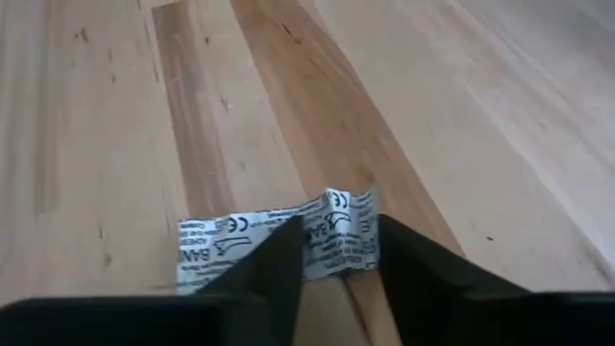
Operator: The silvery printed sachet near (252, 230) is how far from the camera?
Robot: 4.1in
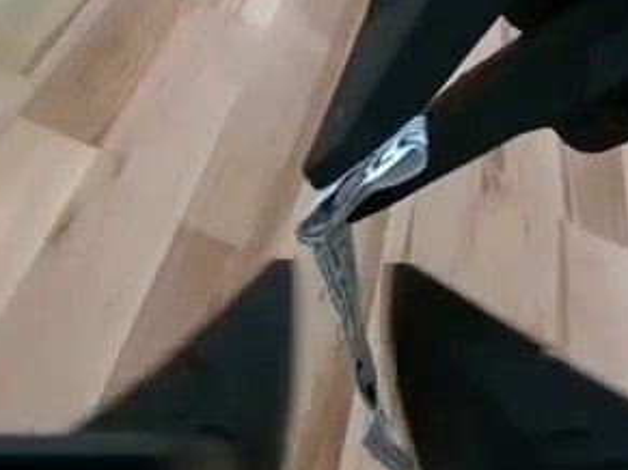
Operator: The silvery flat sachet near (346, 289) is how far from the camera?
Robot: 3.8in
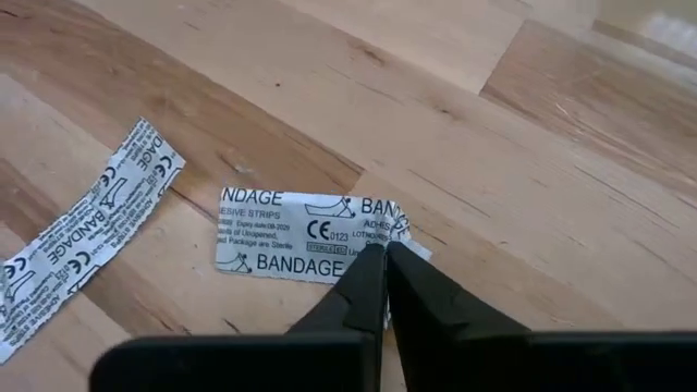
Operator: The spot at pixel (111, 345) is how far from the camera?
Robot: 3.6in
